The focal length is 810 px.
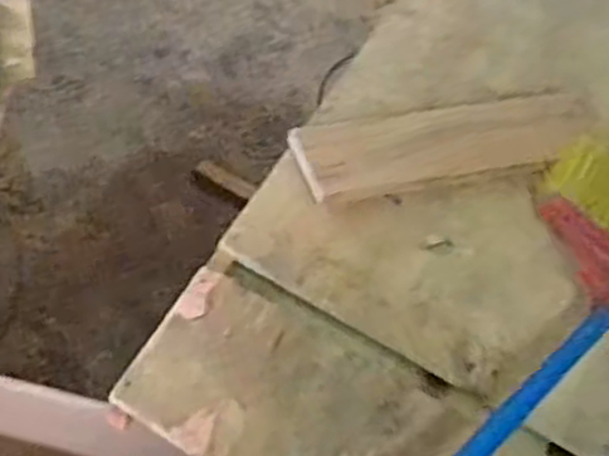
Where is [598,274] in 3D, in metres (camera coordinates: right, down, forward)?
(0.294, 0.044, 0.943)

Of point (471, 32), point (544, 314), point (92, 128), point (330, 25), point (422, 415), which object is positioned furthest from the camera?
point (330, 25)

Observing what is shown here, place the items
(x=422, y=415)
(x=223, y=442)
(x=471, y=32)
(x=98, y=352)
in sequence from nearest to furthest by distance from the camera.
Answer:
(x=223, y=442) < (x=422, y=415) < (x=471, y=32) < (x=98, y=352)

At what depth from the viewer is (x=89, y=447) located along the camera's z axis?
1210mm

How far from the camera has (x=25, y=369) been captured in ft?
5.503

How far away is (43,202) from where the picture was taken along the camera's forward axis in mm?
1751

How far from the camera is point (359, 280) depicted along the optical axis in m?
0.855

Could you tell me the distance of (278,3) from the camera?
92.61 inches

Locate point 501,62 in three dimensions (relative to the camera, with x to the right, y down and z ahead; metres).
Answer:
(0.257, -0.227, 1.169)

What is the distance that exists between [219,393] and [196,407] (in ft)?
0.079

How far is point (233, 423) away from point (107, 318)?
103.2cm

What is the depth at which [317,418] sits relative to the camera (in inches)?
30.46

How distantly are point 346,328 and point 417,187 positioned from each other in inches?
7.87

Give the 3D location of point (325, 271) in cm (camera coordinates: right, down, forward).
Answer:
(1.7, 4.4, 85.9)

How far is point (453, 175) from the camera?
3.137ft

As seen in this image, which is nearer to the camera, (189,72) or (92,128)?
(92,128)

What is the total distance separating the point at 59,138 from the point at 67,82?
166mm

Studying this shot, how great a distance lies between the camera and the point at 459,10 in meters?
1.156

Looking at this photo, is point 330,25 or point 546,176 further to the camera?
point 330,25

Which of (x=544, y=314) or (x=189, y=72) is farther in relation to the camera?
(x=189, y=72)

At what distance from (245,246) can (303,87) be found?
1.533 m

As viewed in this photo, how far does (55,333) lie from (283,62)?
1.058 meters

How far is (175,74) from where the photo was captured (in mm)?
2375
